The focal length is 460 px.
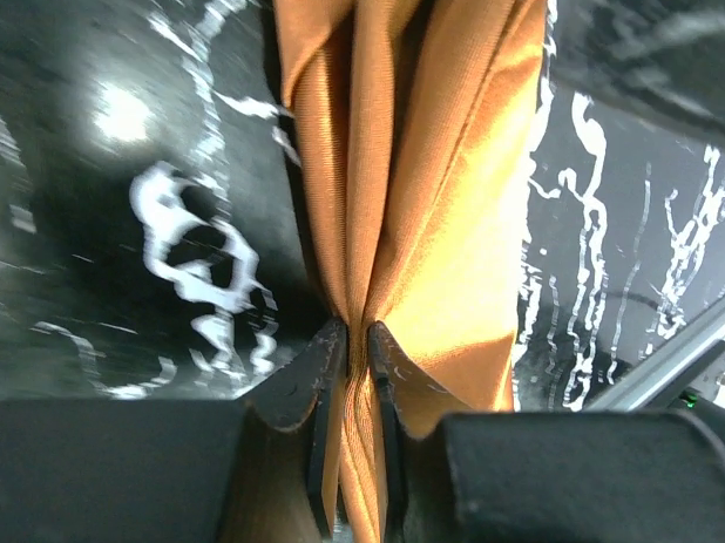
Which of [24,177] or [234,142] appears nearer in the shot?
[24,177]

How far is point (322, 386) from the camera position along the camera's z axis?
0.310 feet

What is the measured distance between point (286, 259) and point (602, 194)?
0.545 ft

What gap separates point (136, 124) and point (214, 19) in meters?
0.030

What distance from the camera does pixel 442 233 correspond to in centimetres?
14.6

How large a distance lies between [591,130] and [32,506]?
221mm

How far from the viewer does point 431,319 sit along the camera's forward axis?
15.6 cm

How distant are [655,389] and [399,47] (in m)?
0.346

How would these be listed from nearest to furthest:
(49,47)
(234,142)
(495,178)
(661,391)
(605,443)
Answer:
(605,443) → (49,47) → (234,142) → (495,178) → (661,391)

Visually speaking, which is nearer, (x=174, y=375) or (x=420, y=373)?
(x=420, y=373)

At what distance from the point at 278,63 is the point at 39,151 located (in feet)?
0.188

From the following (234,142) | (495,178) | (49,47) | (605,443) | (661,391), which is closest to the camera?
(605,443)

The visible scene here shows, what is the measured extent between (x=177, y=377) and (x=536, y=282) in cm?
15.9

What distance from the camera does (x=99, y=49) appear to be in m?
0.093

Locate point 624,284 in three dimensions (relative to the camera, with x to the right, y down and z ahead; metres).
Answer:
(0.153, 0.008, 0.265)

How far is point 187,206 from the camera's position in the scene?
11.3 centimetres

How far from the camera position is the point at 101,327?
111 millimetres

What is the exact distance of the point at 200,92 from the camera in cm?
10.7

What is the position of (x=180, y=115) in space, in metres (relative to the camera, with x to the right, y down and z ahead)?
(-0.042, -0.036, 0.106)

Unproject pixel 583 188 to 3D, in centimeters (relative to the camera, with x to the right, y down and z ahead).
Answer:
(10.2, -3.8, 20.9)

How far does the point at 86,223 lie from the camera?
4.02 inches

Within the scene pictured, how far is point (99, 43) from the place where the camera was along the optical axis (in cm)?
9.3
